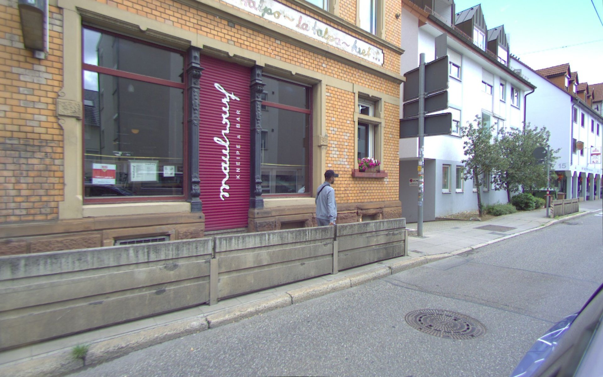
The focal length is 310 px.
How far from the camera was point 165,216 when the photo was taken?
16.5ft

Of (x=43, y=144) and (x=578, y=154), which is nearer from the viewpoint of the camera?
(x=43, y=144)

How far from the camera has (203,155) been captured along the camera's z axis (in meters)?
5.69

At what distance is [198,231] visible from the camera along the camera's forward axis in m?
5.32

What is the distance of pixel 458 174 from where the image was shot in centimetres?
1718

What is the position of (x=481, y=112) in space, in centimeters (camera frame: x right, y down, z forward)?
(1060, -402, 1796)

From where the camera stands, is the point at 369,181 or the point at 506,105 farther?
the point at 506,105

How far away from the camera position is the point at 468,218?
47.5ft

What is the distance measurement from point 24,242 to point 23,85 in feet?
6.27

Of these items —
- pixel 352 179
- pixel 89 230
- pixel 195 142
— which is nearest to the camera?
pixel 89 230

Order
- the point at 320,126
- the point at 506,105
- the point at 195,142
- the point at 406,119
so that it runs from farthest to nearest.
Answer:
1. the point at 506,105
2. the point at 406,119
3. the point at 320,126
4. the point at 195,142

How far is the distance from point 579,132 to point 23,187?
127ft

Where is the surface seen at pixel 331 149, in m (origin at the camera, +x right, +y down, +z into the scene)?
(0.82, -0.83, 7.52)

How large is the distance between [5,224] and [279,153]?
362 inches

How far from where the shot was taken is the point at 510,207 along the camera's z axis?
15600 mm

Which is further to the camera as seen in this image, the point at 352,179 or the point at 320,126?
the point at 352,179

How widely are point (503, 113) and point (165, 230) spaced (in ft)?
72.9

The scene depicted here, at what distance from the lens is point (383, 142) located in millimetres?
8780

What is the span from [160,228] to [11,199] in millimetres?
1833

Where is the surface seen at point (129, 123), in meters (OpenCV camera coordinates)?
(-5.73, -2.01, 10.62)

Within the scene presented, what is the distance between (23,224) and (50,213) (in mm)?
291

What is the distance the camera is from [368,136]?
8922 millimetres

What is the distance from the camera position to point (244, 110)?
622 centimetres
